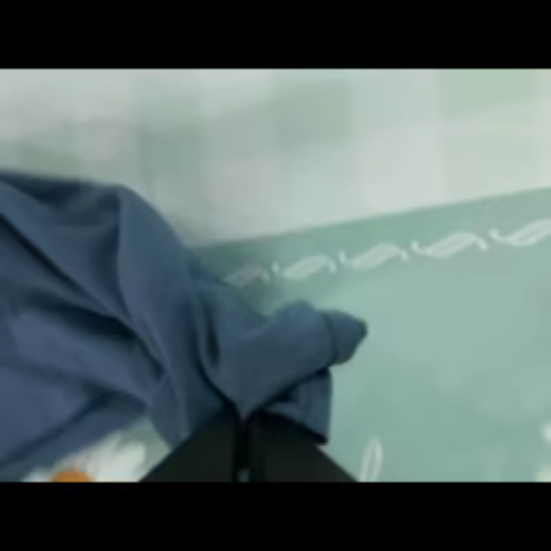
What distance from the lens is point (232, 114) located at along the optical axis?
1.042ft

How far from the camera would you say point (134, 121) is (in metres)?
0.34

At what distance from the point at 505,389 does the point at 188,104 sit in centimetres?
23.0

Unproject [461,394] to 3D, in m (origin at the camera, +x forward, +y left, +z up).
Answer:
(0.285, -0.112, -0.045)

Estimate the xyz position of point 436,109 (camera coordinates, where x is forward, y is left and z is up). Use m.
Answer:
(0.285, -0.099, 0.099)

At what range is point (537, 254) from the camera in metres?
0.27

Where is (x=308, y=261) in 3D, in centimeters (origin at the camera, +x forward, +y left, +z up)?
(30.6, -3.8, 2.4)

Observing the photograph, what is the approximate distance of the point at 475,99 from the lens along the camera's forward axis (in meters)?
0.28

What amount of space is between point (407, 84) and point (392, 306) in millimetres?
114

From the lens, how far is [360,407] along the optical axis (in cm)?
30.2

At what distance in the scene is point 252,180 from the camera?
0.32 m

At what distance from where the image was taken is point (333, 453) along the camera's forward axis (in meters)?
0.31

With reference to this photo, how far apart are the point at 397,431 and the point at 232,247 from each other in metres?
0.13

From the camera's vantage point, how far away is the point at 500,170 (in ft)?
0.91

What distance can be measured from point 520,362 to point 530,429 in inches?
1.30

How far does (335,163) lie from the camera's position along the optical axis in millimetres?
301

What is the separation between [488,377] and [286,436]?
164mm

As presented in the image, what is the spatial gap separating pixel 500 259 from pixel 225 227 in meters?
0.14
